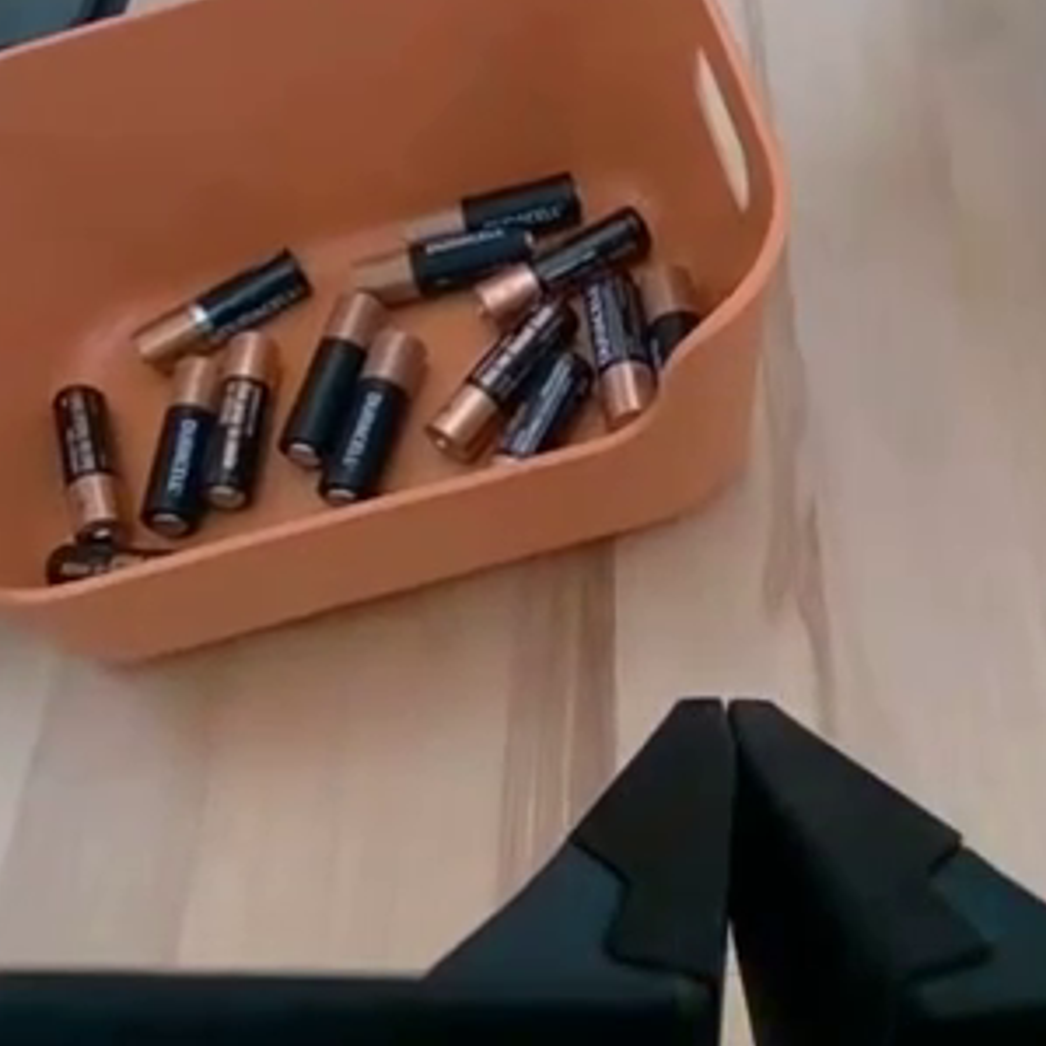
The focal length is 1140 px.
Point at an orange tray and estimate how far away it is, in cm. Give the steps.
Position in the image: (253, 120)
Edges: (182, 5), (343, 603)
Size in the image = √((343 − 182)² + (603 − 5)²) = 619 px
Physical size ≈ 14.8 cm
Depth = focal length × physical size / size in the image = 1140 × 14.8 / 619 = 27.3 cm
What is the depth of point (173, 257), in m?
0.310
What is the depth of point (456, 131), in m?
0.293
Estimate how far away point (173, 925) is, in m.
0.239
